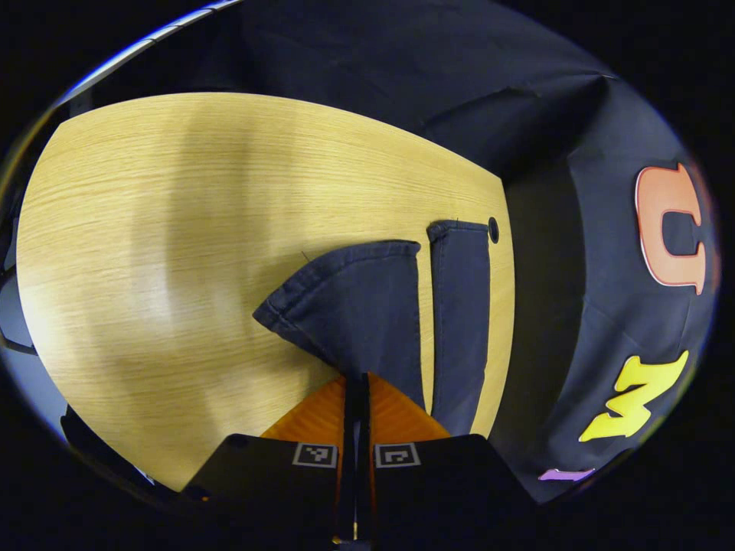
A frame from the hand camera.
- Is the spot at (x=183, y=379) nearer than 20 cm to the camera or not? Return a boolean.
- true
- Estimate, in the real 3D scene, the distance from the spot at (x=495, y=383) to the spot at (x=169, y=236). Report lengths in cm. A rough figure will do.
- approximately 74 cm
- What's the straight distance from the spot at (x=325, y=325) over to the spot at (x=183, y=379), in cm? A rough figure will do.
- approximately 12 cm
